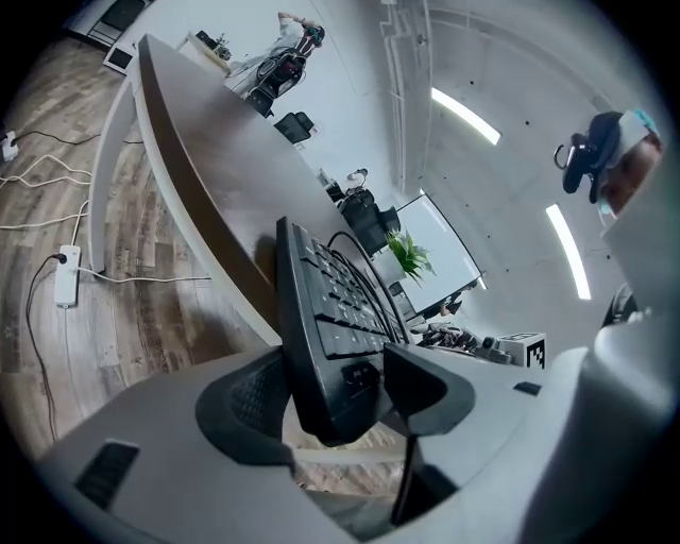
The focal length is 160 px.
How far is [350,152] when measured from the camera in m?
3.394

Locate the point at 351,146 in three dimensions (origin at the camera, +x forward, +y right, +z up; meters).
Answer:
(3.234, 0.339, 2.872)

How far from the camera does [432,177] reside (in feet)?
14.396

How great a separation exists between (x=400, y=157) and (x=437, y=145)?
106.8 cm

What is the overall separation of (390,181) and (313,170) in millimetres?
3177

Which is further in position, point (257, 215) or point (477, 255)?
point (477, 255)

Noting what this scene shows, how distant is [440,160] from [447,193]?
3.639 feet

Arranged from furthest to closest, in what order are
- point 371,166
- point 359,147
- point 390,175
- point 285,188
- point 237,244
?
1. point 390,175
2. point 371,166
3. point 359,147
4. point 285,188
5. point 237,244

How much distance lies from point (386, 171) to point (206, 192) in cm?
577.8

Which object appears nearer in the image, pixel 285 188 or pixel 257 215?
pixel 257 215

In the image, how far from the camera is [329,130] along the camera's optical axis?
103.94 inches

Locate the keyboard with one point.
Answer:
(319,308)

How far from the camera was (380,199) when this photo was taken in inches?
234.55

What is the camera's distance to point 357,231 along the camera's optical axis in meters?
1.272

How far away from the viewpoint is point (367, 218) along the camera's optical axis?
123.2 cm

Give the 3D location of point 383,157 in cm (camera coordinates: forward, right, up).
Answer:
(401.5, 133.4, 319.7)

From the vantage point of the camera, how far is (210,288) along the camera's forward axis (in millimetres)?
791

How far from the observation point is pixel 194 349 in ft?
1.866
